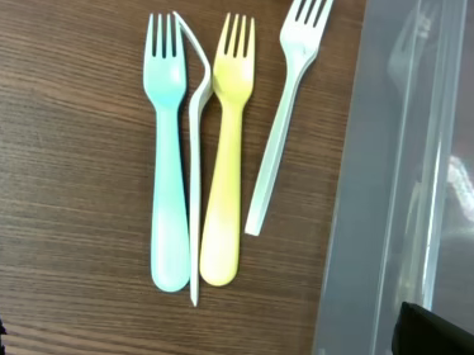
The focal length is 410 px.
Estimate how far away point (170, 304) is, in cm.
23.2
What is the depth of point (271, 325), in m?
0.240
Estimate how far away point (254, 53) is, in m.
0.256
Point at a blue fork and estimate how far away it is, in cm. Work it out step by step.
Position in the image: (164, 62)
Opposite edges: (164, 33), (168, 290)
Apparent size = √((168 - 164)² + (290 - 33)²) = 257 px
True size ≈ 15.2 cm
Distance = focal length × true size / apparent size = 410 × 15.2 / 257 = 24.2 cm
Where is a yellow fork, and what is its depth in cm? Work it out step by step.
Position in the image: (233, 64)
Opposite edges: (219, 286), (237, 15)
Apparent size = √((237 - 219)² + (286 - 15)²) = 272 px
True size ≈ 16.5 cm
Distance = focal length × true size / apparent size = 410 × 16.5 / 272 = 24.9 cm
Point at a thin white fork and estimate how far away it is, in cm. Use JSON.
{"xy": [304, 24], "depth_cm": 26.4}
